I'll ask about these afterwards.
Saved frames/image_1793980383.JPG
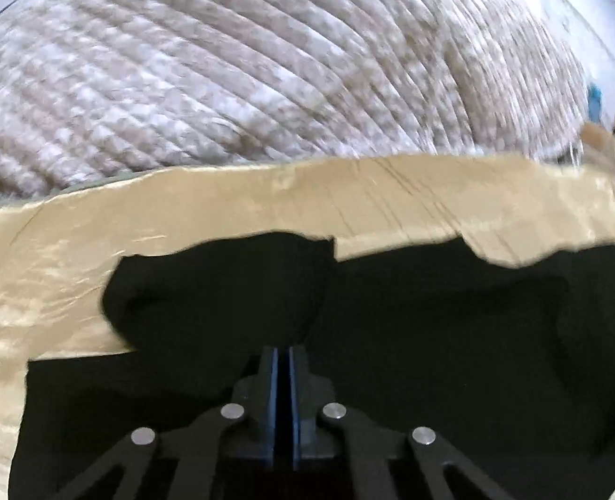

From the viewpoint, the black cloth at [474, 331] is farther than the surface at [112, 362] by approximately 4.1 cm.
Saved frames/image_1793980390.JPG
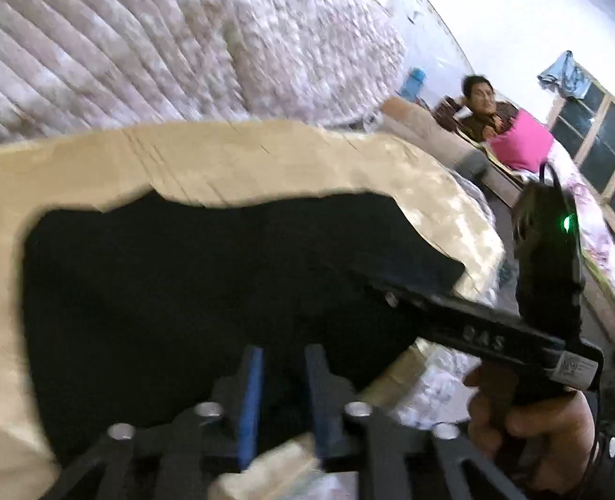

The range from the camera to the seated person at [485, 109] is 110.2 cm.
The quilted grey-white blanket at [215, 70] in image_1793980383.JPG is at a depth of 32.4 cm.
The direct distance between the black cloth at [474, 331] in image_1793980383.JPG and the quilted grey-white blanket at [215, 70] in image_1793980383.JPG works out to 40.9 cm.
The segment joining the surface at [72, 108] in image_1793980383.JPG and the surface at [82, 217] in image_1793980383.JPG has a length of 19.2 cm.
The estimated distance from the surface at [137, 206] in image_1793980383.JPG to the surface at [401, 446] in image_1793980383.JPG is 30.9 cm.
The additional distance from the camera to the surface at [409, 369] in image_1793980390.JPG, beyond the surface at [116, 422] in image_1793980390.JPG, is 11.6 cm.
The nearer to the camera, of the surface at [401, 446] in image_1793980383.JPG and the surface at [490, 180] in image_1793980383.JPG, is the surface at [401, 446] in image_1793980383.JPG.
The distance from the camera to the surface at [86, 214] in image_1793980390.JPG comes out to 18.6 cm.
